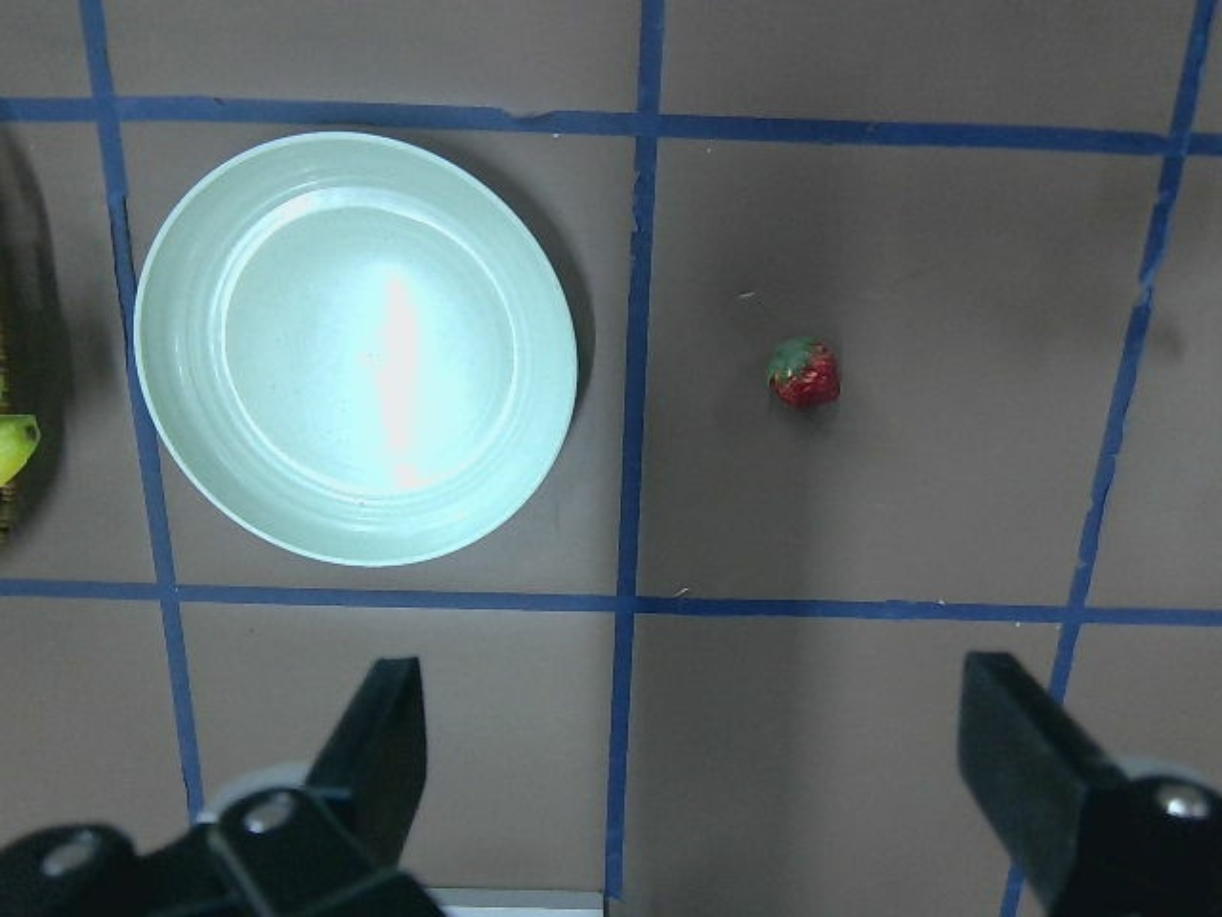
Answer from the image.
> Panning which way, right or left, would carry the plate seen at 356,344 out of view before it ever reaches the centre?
right
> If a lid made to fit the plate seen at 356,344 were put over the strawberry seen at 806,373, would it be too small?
no
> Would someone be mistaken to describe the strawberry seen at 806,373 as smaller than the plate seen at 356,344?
no
